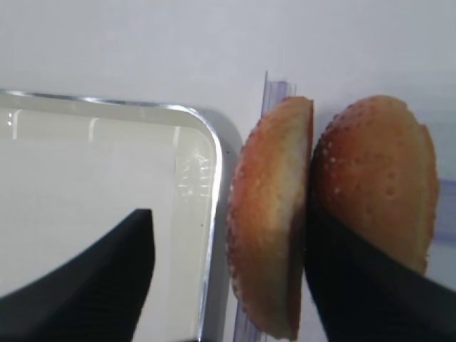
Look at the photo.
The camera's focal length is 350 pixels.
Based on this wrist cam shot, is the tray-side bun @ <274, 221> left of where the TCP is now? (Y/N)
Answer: N
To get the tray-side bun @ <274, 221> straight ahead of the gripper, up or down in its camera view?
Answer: up
